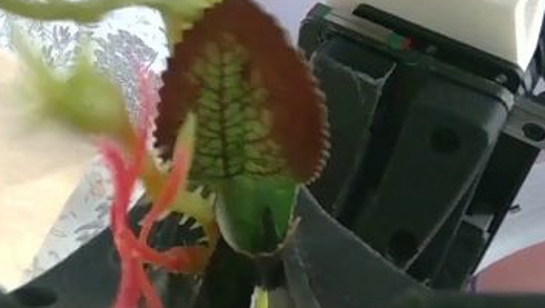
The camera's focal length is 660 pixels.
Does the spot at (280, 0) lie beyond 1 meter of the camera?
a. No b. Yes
a.
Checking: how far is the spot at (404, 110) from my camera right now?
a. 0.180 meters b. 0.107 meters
a.
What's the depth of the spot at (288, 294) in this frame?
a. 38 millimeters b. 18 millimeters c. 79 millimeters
c.
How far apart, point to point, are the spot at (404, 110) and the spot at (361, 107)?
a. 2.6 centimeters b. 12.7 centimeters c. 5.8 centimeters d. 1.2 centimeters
d.
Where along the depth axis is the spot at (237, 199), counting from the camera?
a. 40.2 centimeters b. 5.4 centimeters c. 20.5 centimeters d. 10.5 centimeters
d.
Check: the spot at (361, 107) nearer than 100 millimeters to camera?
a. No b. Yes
a.
